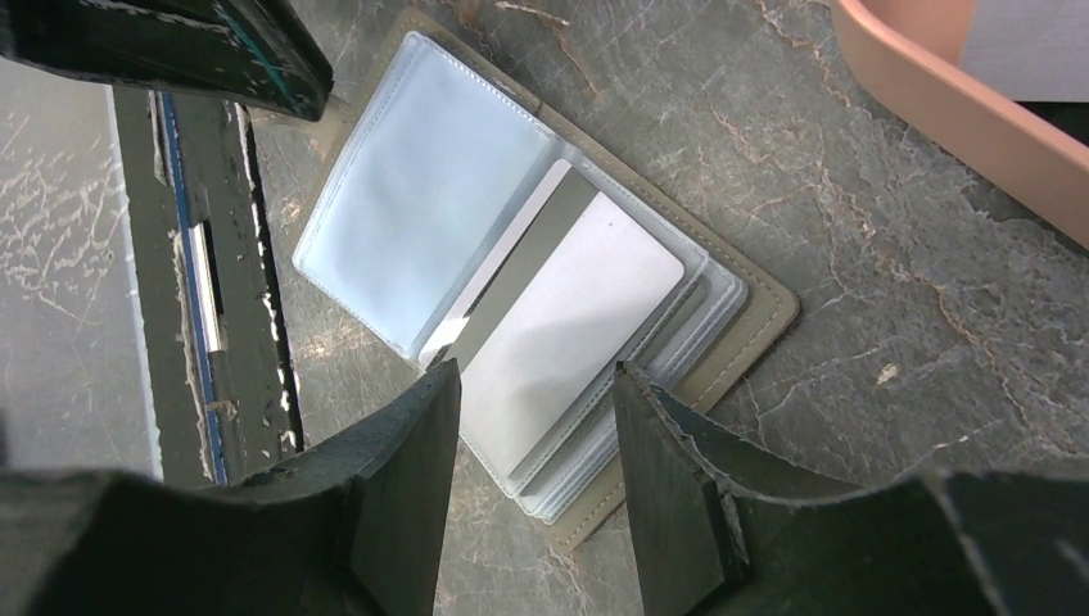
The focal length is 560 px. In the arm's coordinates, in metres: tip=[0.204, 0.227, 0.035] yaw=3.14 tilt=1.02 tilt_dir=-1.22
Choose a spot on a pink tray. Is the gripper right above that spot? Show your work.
Pink tray: at (1034, 176)
Spot straight below the gripper: (569, 367)
Gap right in the image ≈ 0.104 m
Gap up in the image ≈ 0.038 m
Image right, in the arm's axes = (cos(yaw), sin(yaw)) = (cos(3.14), sin(3.14)) = (-1.000, 0.002)
Image up, in the arm's axes = (-sin(yaw), cos(yaw)) = (-0.002, -1.000)
Move = gap right * image right + gap up * image up = 0.104 * (-1.000, 0.002) + 0.038 * (-0.002, -1.000) = (-0.104, -0.038) m
Target = tip + move = (0.204, 0.227) + (-0.104, -0.038) = (0.100, 0.189) m
Length of the move = sqrt((-0.104)^2 + (-0.038)^2) = 0.111 m
Lined up (within 0.02 m)? 0.111 >= 0.02, so no
